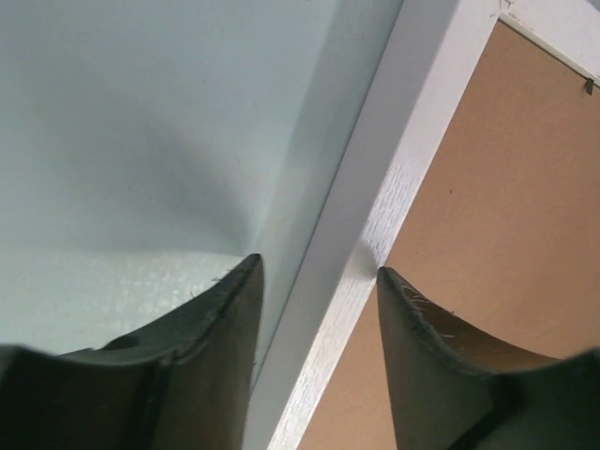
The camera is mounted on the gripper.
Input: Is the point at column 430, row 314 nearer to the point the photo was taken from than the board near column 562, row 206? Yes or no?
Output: yes
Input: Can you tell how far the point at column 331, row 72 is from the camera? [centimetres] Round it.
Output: Close to 13 centimetres.
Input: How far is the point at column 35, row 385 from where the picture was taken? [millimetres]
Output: I'd say 37 millimetres.
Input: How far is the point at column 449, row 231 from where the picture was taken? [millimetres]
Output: I'd say 178 millimetres.
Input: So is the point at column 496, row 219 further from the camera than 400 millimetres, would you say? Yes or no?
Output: no
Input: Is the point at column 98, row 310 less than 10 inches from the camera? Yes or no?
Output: yes
